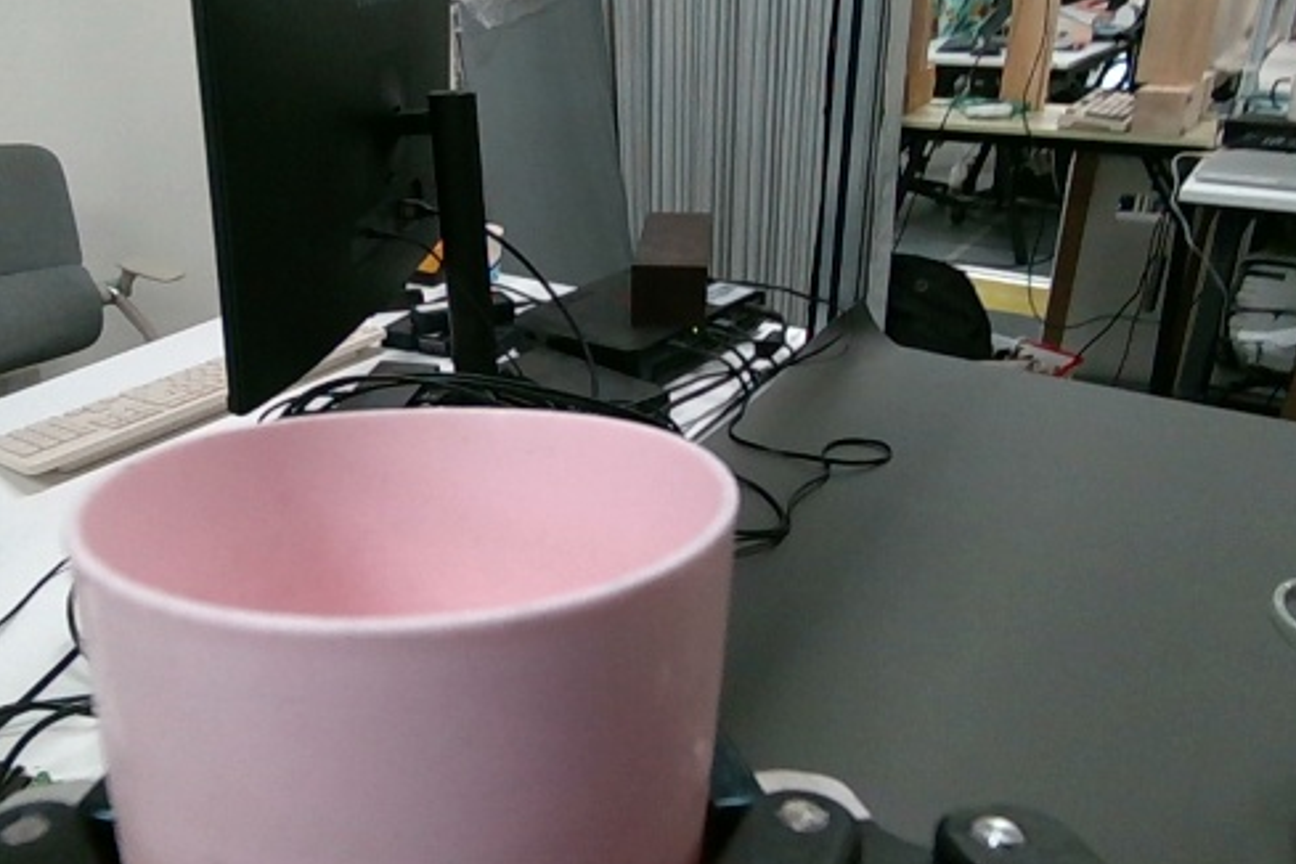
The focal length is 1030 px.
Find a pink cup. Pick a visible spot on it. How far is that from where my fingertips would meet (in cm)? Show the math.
Where the fingertips would meet: pixel (447, 754), depth ≈ 16.4 cm
Pink cup: pixel (406, 648), depth ≈ 7.9 cm
Forward = object depth - fingertip depth = 7.9 - 16.4 = -8.5 cm
Right of the fingertips ≈ 0.2 cm
Down from the fingertips ≈ -4.0 cm
Total distance = √(forward² + right² + down²) = √((-8.5)² + 0.2² + (-4.0)²) = 9.4 cm
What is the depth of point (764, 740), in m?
0.603
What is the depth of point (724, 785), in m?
0.119
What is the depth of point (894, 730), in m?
0.606
